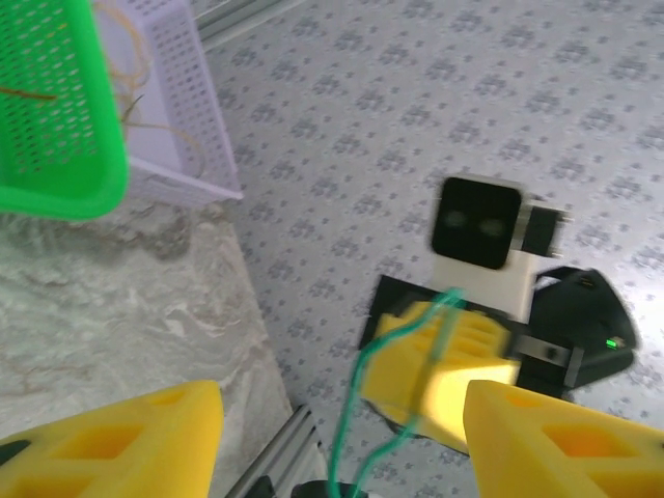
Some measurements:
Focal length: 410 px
For this image, determine the depth of the spot at column 391, row 409. No need to be exact.
=> 14 centimeters.
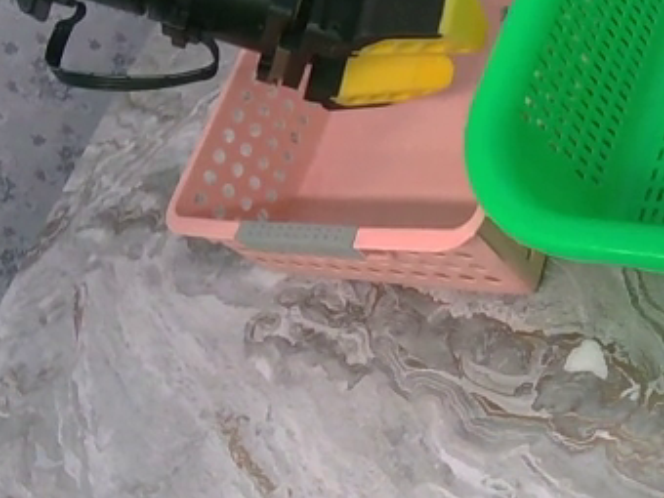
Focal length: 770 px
For this image, determine the depth of the spot at column 125, row 243. No need to be exact.
=> 62 centimeters.
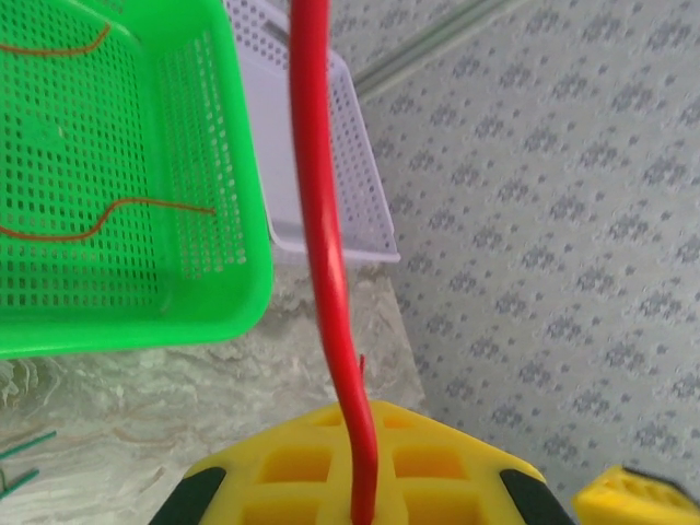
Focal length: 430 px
For this image, determine the depth of the spot at column 419, row 171. No need to be exact.
=> 78 centimeters.
